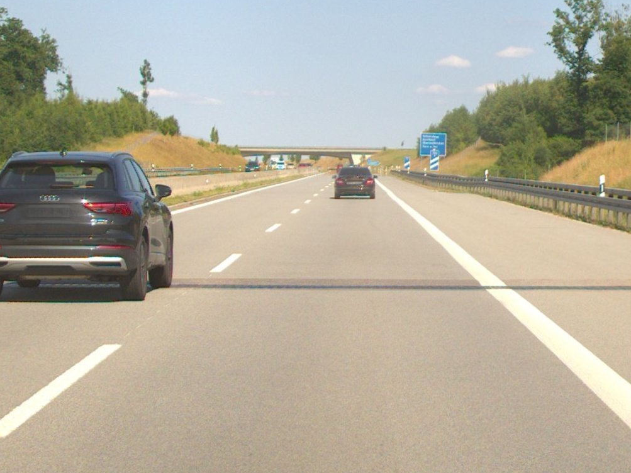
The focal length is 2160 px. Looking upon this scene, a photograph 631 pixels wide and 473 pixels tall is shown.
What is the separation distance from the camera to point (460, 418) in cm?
1278

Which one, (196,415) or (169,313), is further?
(169,313)

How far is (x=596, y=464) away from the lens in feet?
35.7

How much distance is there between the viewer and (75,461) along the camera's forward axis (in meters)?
10.8

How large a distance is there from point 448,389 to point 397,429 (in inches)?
84.6

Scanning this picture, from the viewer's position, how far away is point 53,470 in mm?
10687

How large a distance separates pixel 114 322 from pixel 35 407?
6801mm

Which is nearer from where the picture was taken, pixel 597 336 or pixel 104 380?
pixel 104 380

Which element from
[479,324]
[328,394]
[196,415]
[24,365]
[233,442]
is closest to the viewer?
[233,442]

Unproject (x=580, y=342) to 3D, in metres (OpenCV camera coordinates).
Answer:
(2.23, 0.89, 18.14)

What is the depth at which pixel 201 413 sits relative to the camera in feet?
42.5

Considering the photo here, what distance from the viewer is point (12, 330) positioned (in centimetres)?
1888

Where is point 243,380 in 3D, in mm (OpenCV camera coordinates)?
(-494, 989, 14989)

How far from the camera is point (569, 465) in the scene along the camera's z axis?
35.4ft

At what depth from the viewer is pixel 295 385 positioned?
14571 millimetres

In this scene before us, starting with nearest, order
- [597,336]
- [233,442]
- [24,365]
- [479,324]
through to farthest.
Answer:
[233,442] < [24,365] < [597,336] < [479,324]

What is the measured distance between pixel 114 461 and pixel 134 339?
7389 mm

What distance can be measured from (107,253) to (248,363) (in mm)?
4411

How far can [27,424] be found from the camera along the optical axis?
1237cm

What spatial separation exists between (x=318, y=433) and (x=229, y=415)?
104 cm

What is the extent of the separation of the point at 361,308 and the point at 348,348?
4.45m

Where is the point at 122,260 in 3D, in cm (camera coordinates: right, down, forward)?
(-182, 22, 2042)

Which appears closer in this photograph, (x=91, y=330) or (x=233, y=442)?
(x=233, y=442)
